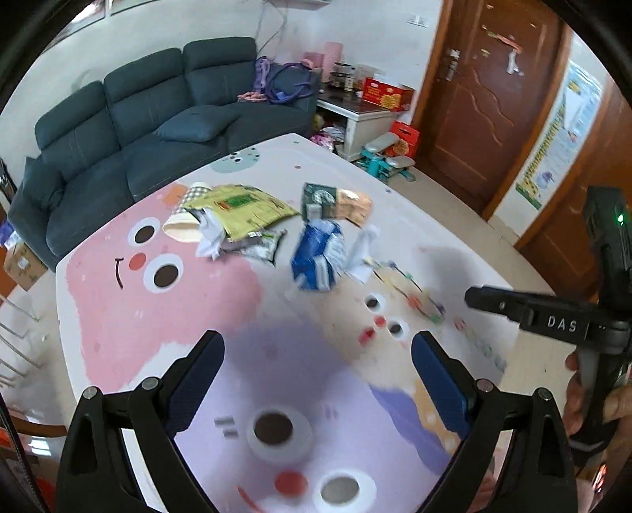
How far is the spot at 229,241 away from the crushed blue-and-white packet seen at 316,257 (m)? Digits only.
0.110
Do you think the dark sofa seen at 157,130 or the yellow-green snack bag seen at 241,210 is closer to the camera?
yellow-green snack bag
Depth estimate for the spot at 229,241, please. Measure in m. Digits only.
0.292
